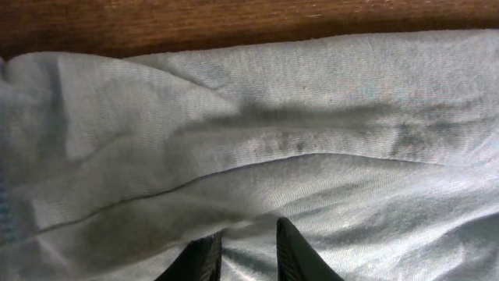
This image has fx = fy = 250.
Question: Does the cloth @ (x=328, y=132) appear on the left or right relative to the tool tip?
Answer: right

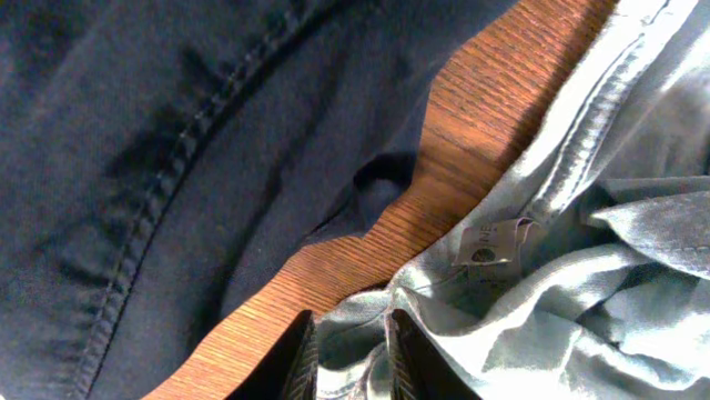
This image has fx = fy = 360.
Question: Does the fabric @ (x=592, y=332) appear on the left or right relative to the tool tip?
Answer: right

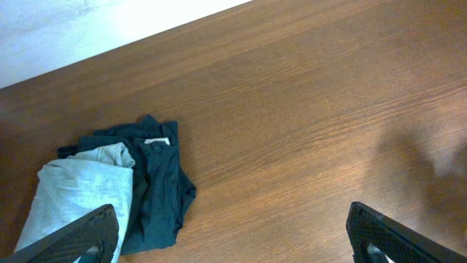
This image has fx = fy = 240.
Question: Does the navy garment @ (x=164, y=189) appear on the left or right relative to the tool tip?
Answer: left

